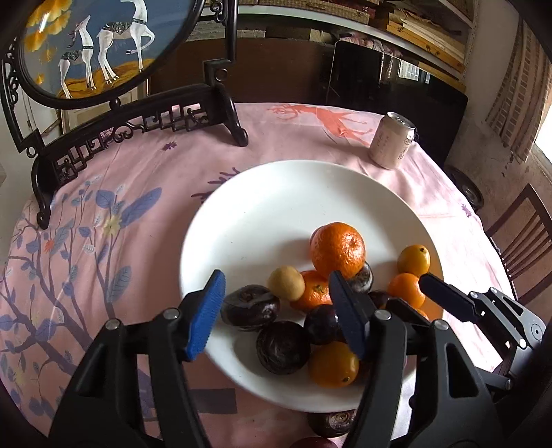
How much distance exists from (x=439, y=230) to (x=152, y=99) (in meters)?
0.475

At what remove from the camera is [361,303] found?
0.270 ft

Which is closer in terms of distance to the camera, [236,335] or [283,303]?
[236,335]

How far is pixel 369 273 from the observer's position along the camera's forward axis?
0.554 feet

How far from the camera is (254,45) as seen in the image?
2.317 ft

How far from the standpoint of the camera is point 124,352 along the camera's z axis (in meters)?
0.051

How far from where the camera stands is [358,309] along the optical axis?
0.079 metres

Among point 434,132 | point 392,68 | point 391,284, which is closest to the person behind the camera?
point 391,284

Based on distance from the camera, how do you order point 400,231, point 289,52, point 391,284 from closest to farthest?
point 391,284 < point 400,231 < point 289,52

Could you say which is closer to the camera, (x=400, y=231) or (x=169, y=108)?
(x=400, y=231)

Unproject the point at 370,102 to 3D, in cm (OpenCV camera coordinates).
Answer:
(48.1, -59.4, 88.7)

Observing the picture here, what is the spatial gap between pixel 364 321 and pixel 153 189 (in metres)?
0.265

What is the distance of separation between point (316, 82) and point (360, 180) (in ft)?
2.824

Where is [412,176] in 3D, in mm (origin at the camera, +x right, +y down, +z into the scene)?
(249, -76, 326)

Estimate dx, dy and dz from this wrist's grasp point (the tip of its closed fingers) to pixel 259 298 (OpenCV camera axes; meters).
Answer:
(-0.011, 0.020, 0.007)

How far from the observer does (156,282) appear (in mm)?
167

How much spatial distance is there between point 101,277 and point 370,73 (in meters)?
1.169

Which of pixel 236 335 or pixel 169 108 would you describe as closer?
pixel 236 335

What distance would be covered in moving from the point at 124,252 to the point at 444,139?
5.392ft

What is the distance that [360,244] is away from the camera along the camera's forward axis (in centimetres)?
15.2

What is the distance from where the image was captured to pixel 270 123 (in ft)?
1.251

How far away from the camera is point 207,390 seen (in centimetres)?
11.8

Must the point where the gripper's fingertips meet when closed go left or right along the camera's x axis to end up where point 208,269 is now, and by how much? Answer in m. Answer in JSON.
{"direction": "left", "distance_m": 0.057}

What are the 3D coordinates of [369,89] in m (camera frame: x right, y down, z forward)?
(0.462, -0.640, 0.835)

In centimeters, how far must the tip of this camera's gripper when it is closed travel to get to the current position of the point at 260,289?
2.7

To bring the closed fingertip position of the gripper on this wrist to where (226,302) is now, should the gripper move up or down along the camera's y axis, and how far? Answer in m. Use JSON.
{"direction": "down", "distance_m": 0.023}

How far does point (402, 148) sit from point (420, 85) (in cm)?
172.8
